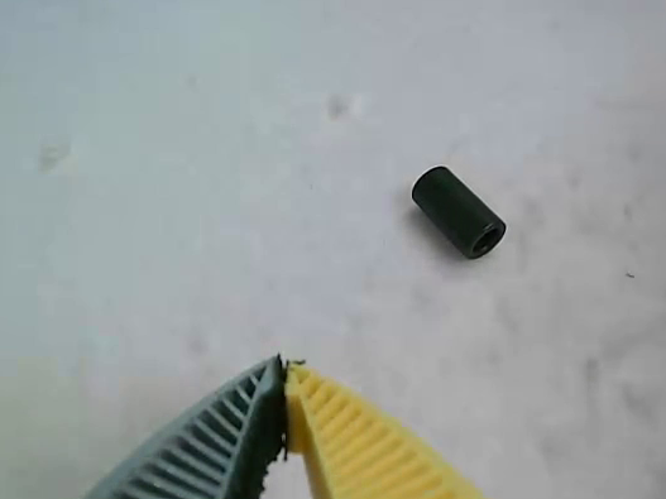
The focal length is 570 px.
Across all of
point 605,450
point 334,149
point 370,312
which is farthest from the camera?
point 334,149

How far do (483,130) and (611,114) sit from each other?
5.1 centimetres

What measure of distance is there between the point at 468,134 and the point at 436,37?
0.219 ft

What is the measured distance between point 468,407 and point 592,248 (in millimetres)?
75

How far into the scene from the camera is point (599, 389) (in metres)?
0.177

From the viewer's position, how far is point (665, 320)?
186mm

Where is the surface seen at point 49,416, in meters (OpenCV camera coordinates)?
(-0.098, 0.058, 0.196)

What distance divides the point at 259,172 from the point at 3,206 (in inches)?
4.67

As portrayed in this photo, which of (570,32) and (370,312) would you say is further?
(570,32)

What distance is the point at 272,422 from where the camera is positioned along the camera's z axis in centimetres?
11.4

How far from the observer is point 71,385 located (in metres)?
0.202

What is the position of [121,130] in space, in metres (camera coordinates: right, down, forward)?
(-0.102, -0.057, 0.275)

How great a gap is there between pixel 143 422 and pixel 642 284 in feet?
0.570

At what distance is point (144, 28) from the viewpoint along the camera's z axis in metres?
0.320

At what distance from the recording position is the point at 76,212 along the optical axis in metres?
0.249

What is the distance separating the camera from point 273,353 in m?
0.198

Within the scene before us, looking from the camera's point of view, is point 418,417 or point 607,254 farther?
point 607,254

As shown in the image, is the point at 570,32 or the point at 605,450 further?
the point at 570,32

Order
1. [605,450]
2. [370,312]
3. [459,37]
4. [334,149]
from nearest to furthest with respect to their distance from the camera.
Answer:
[605,450], [370,312], [334,149], [459,37]

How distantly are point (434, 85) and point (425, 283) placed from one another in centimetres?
10.5

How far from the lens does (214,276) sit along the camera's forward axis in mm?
220

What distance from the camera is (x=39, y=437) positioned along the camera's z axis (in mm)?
192

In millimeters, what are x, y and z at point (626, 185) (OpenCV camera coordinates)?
(110, -24, 218)
